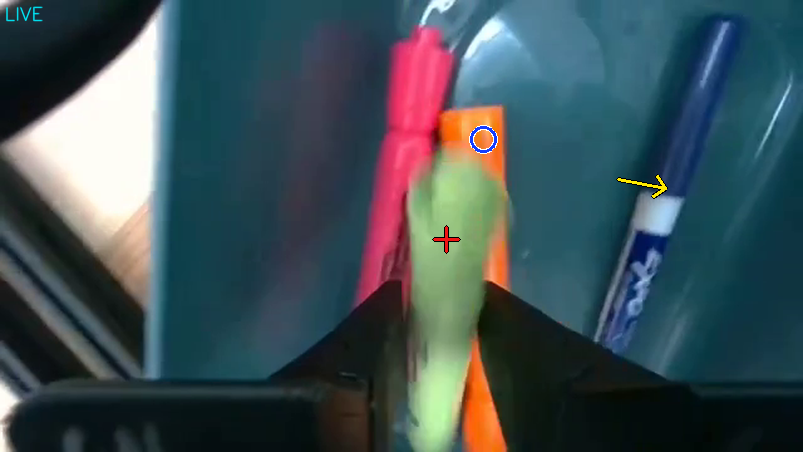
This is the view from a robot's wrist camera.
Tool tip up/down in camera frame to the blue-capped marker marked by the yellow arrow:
Up.
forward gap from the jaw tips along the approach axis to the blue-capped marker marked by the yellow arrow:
2 centimeters.
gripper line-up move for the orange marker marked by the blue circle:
Right 1 centimeter, up 4 centimeters.
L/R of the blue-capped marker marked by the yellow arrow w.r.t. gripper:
Right.
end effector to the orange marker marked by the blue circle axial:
2 centimeters.
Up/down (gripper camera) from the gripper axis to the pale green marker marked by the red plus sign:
Up.
